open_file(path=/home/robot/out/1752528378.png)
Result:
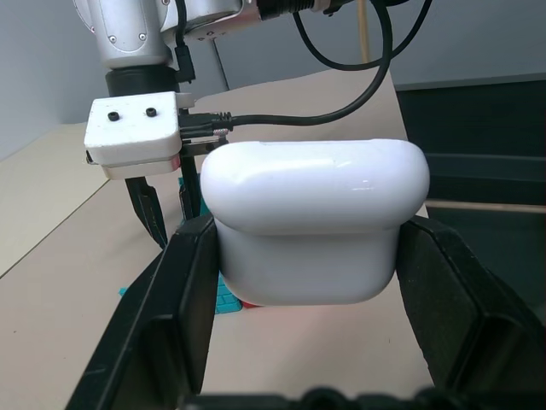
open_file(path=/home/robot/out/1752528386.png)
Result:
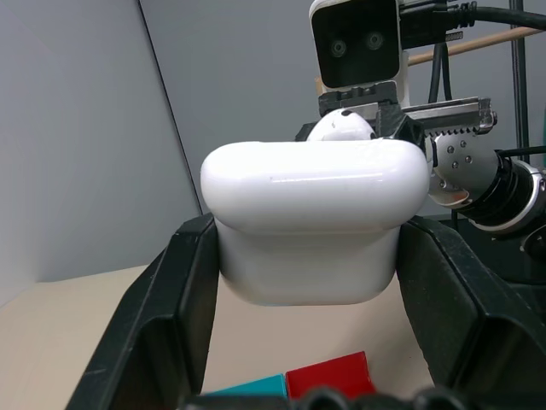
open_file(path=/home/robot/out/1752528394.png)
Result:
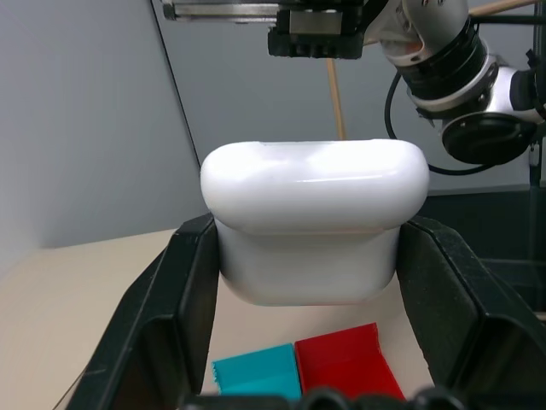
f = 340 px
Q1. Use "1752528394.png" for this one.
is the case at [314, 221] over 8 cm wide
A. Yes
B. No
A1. B.

